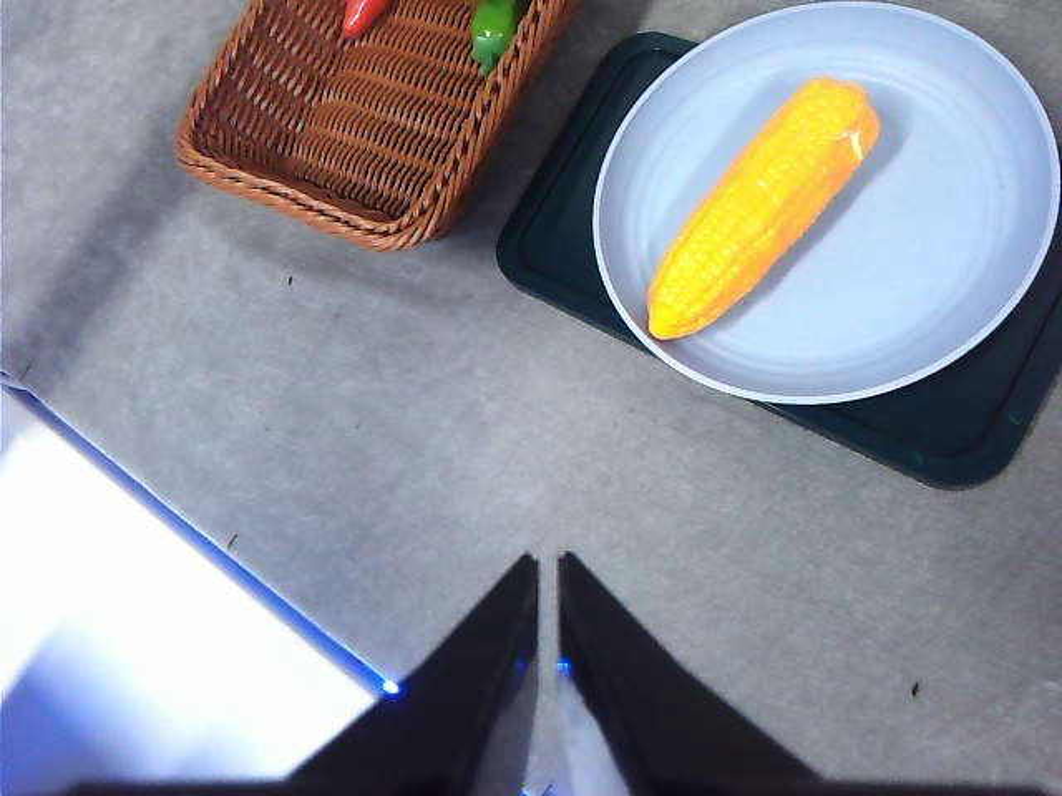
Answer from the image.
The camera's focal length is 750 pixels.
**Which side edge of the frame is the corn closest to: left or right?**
right

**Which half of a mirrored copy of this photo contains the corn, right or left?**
left

